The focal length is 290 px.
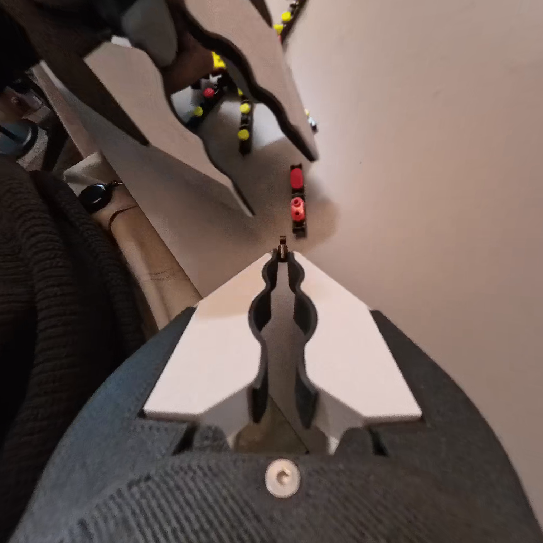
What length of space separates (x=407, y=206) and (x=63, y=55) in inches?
7.29

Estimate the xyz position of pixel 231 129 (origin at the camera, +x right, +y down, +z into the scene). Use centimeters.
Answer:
(-3.1, -11.2, 23.3)

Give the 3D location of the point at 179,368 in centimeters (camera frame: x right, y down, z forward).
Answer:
(-2.3, 2.5, 7.4)

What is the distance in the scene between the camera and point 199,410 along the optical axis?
0.211 feet

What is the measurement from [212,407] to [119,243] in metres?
0.224

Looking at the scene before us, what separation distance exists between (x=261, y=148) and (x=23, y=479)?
0.787ft

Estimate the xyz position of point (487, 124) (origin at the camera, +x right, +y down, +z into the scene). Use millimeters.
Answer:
(131, -89, 171)

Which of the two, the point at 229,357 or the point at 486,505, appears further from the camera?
the point at 229,357

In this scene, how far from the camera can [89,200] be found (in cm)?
29.5

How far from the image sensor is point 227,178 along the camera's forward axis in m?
0.160

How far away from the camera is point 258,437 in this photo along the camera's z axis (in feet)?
0.524

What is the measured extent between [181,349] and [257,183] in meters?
0.155

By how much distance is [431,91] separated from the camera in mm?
189

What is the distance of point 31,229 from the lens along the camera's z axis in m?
0.200

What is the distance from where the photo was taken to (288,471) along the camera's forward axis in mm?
51

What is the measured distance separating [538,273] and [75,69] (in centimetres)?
24.0

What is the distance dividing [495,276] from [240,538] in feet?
0.538

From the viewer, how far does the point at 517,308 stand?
0.138 metres

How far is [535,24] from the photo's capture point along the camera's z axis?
18.0cm
